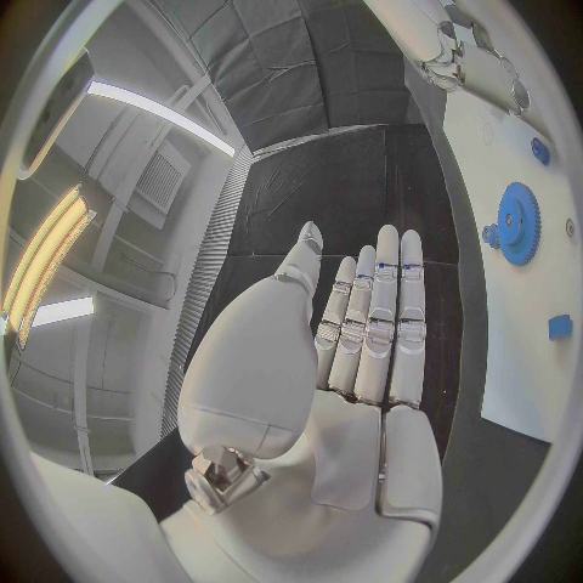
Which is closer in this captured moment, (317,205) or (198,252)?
(317,205)

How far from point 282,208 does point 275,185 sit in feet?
0.713

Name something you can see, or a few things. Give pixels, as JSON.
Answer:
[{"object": "gear", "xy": [519, 222]}]

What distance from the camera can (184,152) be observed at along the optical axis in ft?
5.064

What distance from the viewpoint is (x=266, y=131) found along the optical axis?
104.1 cm

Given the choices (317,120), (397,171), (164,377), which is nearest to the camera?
(397,171)

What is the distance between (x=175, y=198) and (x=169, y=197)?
7.8 cm

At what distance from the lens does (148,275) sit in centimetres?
133.3

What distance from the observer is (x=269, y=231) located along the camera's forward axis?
3.190 feet

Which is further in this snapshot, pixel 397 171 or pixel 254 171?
pixel 254 171

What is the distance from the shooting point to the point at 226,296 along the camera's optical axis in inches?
39.39

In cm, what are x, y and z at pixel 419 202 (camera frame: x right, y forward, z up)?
(59.5, 59.7, 35.1)

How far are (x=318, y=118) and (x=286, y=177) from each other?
1.437 feet

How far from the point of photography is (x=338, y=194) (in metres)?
0.806

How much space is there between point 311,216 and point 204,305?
880 mm

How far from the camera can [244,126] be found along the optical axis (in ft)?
3.300

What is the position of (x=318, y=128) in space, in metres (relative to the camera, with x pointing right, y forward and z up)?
(0.182, 0.965, 0.980)

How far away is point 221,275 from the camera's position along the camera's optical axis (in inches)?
42.59
